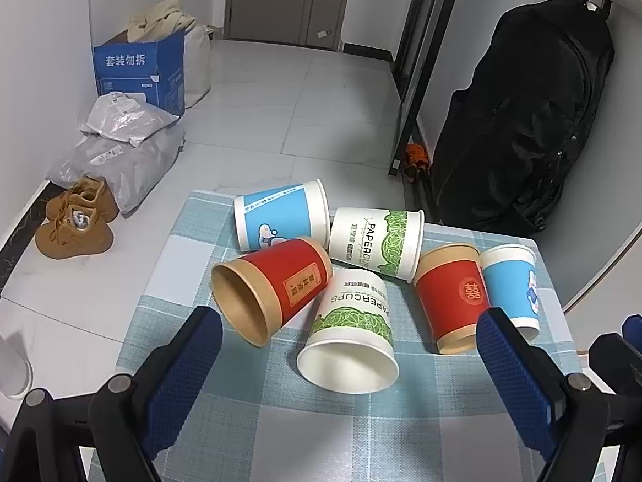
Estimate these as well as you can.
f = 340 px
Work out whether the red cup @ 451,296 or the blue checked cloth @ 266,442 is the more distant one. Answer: the red cup
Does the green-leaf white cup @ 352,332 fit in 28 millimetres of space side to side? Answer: no
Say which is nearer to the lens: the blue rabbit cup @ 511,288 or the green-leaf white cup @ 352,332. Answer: the green-leaf white cup
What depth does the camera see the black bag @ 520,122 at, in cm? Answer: 40.9 centimetres
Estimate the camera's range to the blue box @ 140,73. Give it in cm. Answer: 87.8 centimetres
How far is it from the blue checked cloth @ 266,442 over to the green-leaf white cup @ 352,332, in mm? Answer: 101 millimetres
